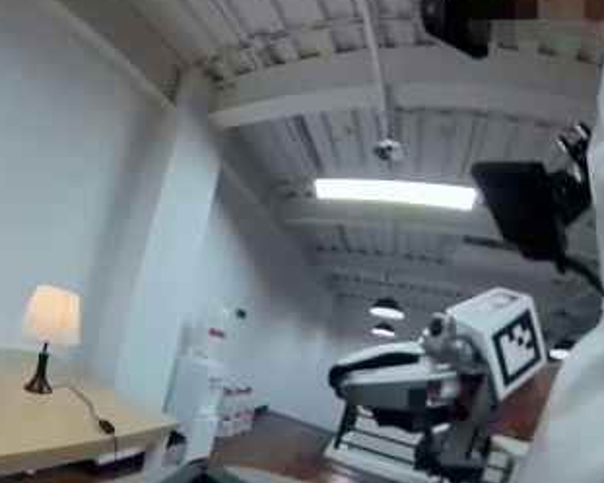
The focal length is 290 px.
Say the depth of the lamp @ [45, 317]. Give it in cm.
59.7 cm.
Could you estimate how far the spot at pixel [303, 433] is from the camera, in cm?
336.4 cm.
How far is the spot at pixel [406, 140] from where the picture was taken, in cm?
257.4 cm.
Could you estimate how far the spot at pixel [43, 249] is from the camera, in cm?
107.4 cm.
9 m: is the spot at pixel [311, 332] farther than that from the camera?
Nope.
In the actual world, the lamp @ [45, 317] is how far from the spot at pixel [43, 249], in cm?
73.1 cm.
